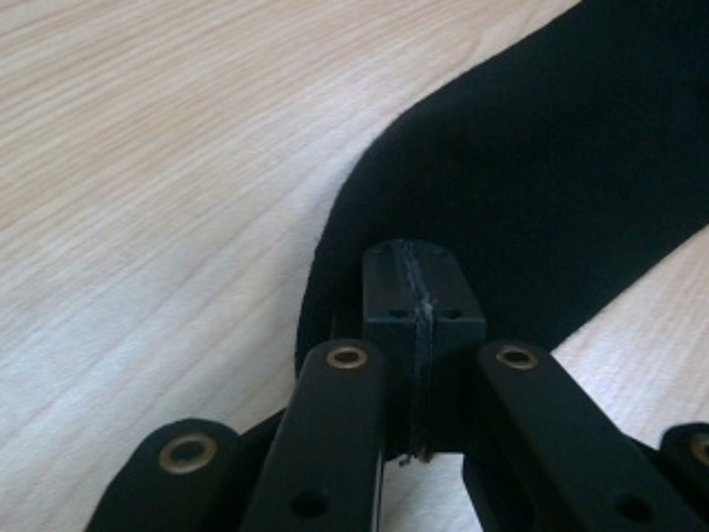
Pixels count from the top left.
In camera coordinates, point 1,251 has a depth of one hundred eight millimetres.
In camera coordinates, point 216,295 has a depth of one hundred ten millimetres.
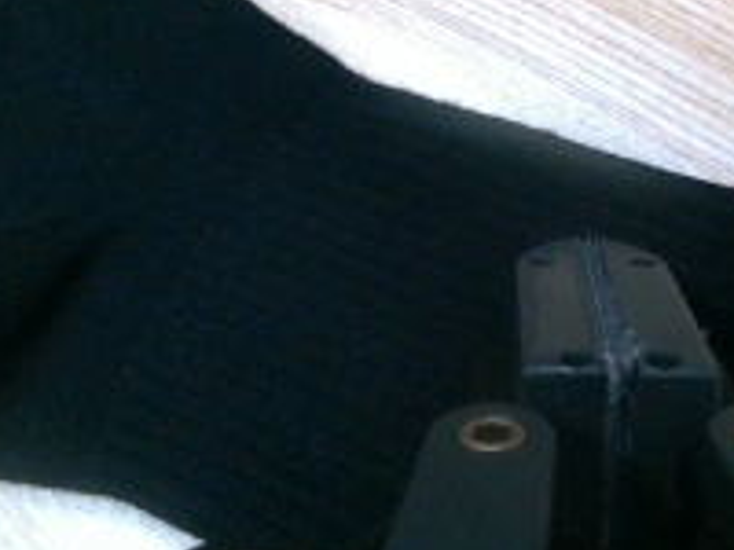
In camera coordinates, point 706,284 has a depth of ninety-two millimetres.
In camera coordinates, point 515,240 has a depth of one hundred two millimetres.
